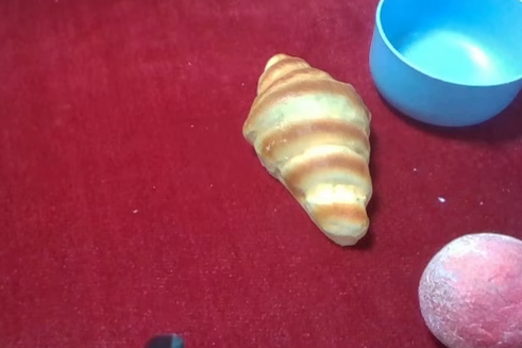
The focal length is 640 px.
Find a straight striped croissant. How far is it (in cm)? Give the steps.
Location: (312, 141)
Edges: (280, 180), (364, 105)
Span in the image = √((364 - 280)² + (180 - 105)²) = 113 px
True span ≈ 7.1 cm
Distance from the camera = focal length · true span / span in the image = 640 · 7.1 / 113 = 40.2 cm
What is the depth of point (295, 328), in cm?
35.5
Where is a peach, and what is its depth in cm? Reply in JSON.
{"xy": [485, 297], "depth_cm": 30.8}
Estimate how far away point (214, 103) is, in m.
0.460
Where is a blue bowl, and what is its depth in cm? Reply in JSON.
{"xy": [456, 46], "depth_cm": 48.9}
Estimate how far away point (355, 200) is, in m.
0.376
